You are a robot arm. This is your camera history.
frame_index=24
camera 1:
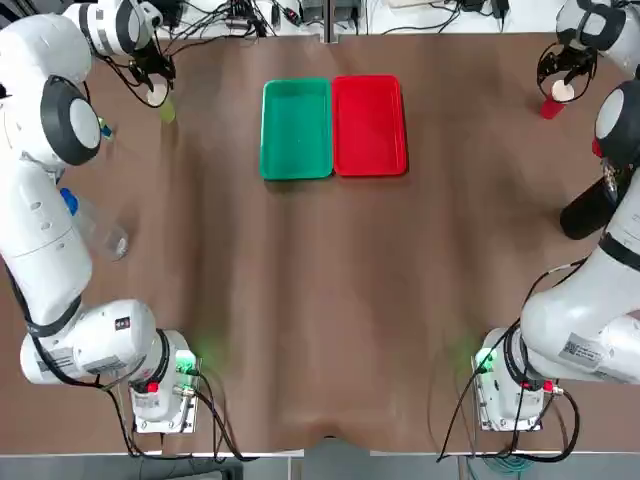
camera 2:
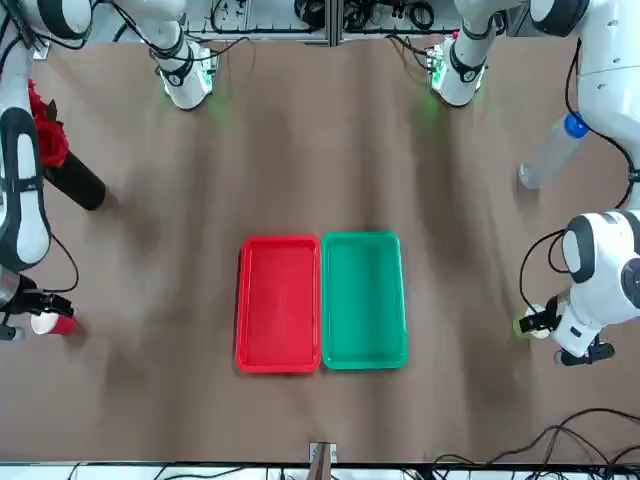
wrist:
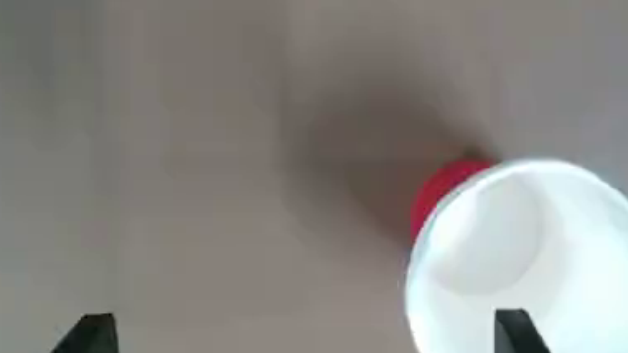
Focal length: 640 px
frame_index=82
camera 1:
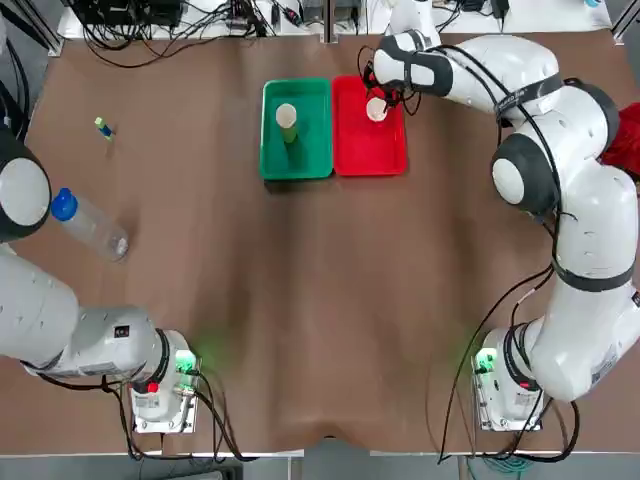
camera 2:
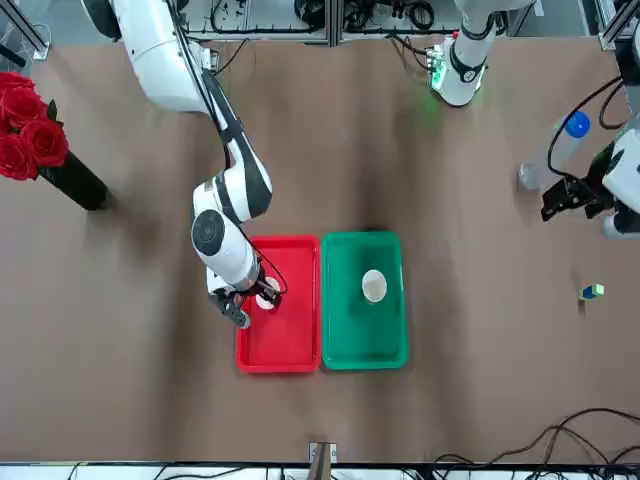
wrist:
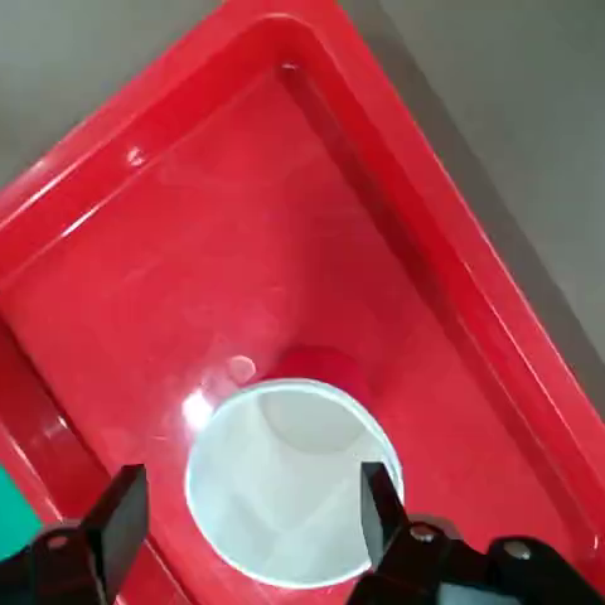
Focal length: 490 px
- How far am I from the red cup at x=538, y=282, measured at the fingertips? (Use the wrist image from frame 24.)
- 123 mm
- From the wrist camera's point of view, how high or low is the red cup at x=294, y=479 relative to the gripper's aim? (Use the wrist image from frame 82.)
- down 32 mm
